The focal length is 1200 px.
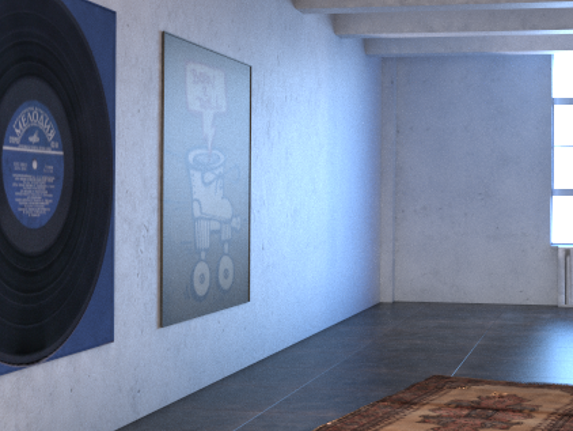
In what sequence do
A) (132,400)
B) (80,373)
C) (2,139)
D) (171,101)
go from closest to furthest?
(2,139)
(80,373)
(132,400)
(171,101)

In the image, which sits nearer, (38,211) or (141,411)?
(38,211)

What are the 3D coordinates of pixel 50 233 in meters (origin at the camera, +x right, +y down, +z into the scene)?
(-1.33, 0.10, 6.86)

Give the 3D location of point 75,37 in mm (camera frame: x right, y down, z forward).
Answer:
(-1249, -1053, 7148)

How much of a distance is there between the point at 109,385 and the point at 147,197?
1366 millimetres

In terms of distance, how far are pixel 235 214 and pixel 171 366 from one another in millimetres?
1907

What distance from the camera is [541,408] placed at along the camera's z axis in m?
8.46

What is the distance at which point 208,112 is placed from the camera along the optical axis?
9609 mm

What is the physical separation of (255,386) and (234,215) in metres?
1.54

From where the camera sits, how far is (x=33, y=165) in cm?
664

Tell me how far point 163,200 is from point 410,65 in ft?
31.9

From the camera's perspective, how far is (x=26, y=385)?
6.62 meters

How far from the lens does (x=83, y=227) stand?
23.9 ft

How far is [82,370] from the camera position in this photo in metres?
7.33

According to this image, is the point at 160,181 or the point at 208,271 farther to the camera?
the point at 208,271

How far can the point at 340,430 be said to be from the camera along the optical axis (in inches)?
303

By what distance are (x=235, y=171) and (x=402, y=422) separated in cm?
319

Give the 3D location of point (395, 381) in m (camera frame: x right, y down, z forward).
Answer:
(0.91, 1.37, 9.96)

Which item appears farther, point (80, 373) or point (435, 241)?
point (435, 241)

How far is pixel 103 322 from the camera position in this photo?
7618mm

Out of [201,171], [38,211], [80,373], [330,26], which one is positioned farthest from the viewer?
[330,26]

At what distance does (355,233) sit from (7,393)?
9.61 m

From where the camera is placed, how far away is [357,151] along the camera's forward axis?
15.8 m
